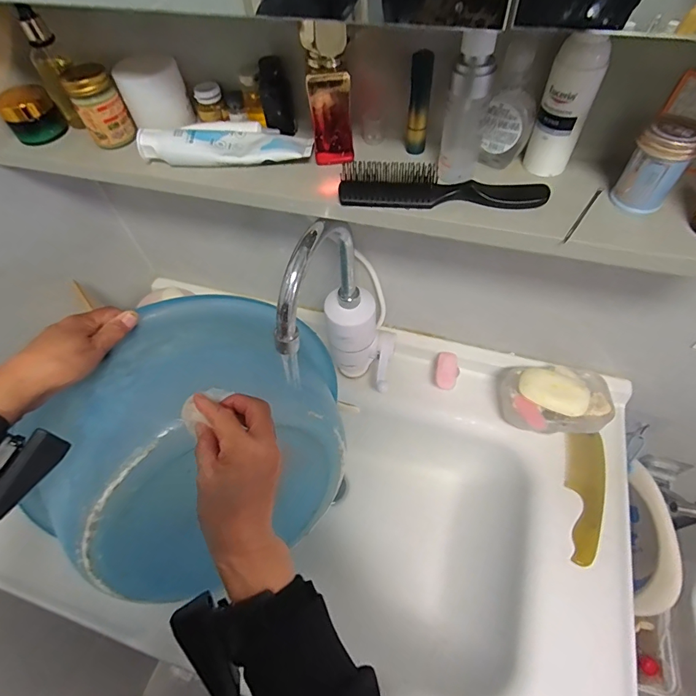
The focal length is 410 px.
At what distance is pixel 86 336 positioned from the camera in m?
0.382

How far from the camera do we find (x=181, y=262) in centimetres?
75.9

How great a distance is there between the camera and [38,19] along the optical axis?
375mm

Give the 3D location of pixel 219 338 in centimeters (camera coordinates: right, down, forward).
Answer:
(-14.0, -1.0, 44.6)

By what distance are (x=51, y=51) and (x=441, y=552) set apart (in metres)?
0.761

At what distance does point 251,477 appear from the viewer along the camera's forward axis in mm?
312

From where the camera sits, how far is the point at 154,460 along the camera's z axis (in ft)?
1.207

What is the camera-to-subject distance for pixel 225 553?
0.989 feet

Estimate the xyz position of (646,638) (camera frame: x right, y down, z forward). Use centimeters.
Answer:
(62.7, 61.0, 86.3)

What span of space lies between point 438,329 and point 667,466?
53.3 centimetres

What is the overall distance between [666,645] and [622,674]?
23.85 inches

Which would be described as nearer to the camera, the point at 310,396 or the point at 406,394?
the point at 310,396

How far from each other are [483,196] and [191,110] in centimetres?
30.9

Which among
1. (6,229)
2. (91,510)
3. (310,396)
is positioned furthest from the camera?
(6,229)

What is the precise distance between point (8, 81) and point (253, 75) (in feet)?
0.886

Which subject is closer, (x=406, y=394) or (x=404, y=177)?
(x=404, y=177)

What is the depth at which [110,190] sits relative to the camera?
0.587m

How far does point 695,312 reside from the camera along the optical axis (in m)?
0.471

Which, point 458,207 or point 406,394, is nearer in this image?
point 458,207

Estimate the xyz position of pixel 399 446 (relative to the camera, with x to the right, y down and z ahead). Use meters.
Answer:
(0.087, 0.168, 0.699)

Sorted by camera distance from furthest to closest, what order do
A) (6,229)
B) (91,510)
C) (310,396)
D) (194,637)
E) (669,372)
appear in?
(669,372), (6,229), (310,396), (91,510), (194,637)

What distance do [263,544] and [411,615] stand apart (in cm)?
39.5

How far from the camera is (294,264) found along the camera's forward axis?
0.353 metres
